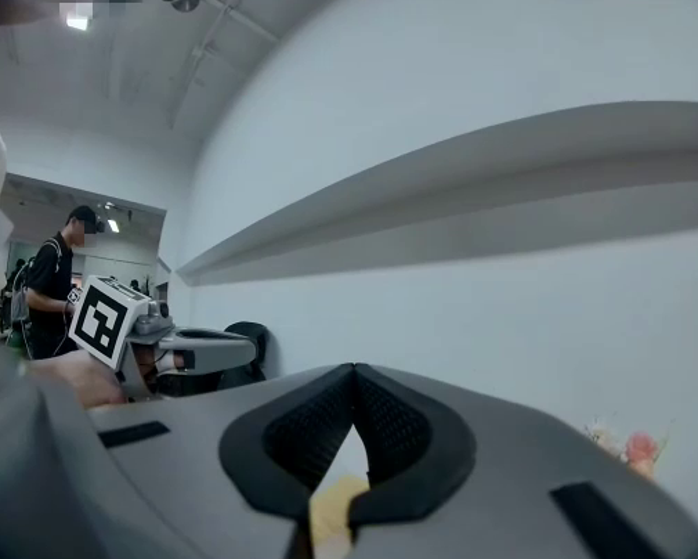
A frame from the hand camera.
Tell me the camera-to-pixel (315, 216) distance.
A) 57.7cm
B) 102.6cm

A) 57.7cm

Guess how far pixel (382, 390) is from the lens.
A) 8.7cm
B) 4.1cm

A) 8.7cm

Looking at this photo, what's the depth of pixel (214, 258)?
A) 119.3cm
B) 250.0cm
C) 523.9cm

A) 119.3cm

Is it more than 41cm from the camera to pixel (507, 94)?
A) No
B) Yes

A) No

